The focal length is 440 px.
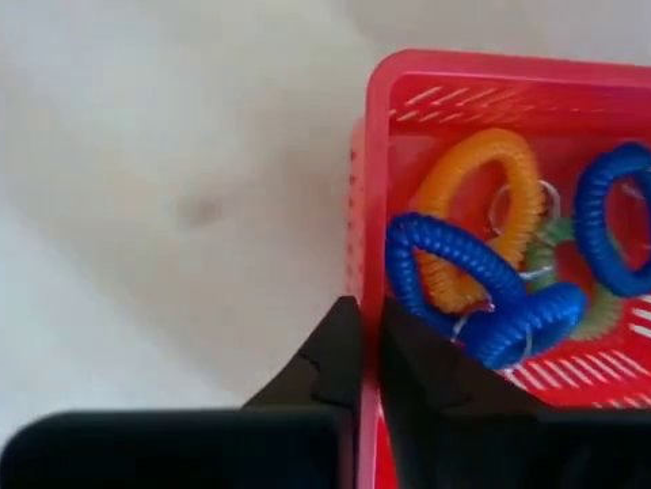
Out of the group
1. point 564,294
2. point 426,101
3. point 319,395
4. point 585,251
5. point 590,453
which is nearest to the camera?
point 590,453

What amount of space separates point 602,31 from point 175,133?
158mm

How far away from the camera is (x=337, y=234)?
0.17 m

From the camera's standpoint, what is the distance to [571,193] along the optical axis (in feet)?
0.55

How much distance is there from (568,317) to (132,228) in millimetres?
156

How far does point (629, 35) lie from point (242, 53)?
5.50 inches

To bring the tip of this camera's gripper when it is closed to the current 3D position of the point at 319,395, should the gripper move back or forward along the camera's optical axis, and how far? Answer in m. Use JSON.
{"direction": "back", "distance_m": 0.048}

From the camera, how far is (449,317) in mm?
148

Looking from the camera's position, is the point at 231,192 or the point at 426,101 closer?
the point at 426,101

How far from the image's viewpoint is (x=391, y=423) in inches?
3.41

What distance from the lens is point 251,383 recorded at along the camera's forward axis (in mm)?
183

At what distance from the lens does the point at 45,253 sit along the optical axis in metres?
0.17

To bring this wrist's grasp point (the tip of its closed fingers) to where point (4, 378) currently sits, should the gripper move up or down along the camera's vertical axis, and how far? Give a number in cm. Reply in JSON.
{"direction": "down", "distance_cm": 3.6}

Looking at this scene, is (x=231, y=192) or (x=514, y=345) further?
(x=231, y=192)

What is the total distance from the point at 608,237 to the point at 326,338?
133 millimetres

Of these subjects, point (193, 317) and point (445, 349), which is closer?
point (445, 349)

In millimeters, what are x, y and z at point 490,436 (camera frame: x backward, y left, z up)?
(-47, -18, -21)

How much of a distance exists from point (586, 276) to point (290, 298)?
118mm

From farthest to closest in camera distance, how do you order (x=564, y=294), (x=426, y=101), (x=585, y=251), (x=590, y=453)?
(x=585, y=251) > (x=564, y=294) > (x=426, y=101) > (x=590, y=453)

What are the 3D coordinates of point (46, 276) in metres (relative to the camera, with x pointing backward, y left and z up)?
(-0.170, 0.107, -0.012)

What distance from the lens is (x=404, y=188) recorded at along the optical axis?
0.529ft

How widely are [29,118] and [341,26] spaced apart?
4.55 inches

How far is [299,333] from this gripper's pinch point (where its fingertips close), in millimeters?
75

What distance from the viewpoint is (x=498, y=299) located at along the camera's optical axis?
0.14m

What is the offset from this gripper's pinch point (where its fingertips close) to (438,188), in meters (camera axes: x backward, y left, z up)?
(-0.043, -0.028, 0.038)

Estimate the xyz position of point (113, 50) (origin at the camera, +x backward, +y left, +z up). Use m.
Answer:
(-0.153, 0.074, 0.067)

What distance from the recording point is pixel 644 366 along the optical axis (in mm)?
172
